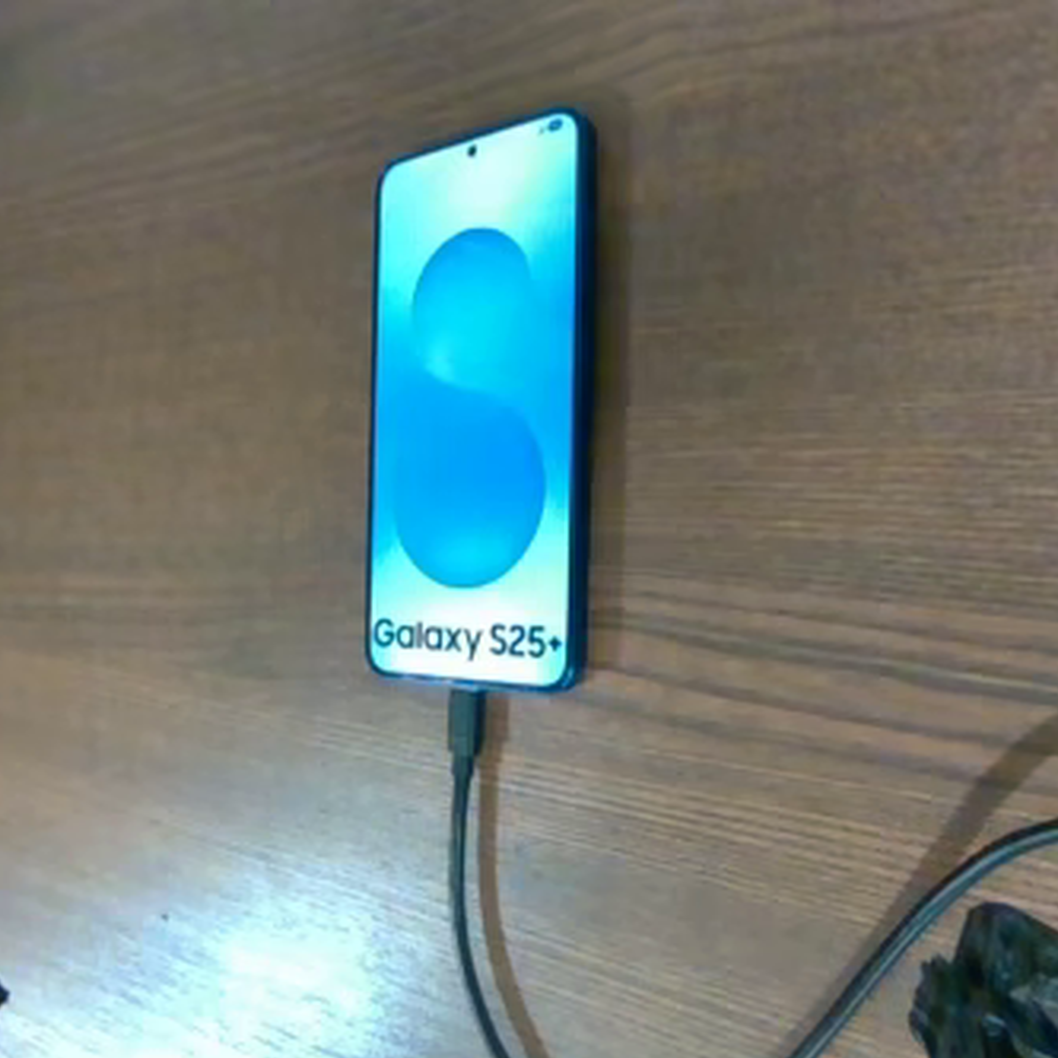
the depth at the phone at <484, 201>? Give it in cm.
approximately 29.5 cm
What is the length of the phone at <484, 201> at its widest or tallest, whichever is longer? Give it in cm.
approximately 15.8 cm
